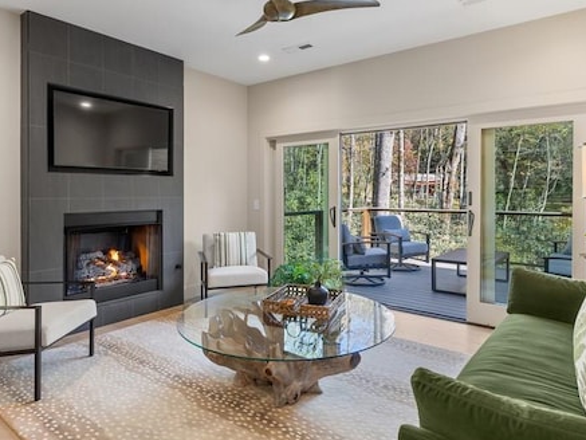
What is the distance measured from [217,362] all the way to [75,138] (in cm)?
249

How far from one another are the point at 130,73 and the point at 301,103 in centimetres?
197

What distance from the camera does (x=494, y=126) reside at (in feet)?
12.4

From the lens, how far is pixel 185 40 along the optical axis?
394 cm

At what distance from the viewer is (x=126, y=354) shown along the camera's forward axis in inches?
125

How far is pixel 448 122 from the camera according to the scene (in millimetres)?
4074

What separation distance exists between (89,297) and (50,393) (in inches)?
48.4

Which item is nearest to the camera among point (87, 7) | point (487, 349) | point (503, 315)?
point (487, 349)

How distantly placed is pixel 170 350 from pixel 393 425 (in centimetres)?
179

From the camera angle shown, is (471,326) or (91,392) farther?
(471,326)

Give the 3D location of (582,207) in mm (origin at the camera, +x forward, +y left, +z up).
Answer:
(3395, -2352, 110)

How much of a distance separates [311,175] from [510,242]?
2338mm

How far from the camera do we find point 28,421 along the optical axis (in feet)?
7.40

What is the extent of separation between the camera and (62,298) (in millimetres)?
3656

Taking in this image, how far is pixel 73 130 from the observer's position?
366 centimetres

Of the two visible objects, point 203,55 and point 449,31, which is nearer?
point 449,31

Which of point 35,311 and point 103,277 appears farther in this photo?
point 103,277

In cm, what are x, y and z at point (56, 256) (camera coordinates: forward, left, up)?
(359, 205, -31)

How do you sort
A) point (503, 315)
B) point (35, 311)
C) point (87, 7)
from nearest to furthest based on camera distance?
1. point (35, 311)
2. point (87, 7)
3. point (503, 315)

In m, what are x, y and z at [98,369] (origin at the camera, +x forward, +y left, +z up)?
(2.91, 1.35, -1.03)

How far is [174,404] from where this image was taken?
245 centimetres

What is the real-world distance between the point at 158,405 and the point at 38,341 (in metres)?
0.82

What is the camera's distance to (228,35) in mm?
3802
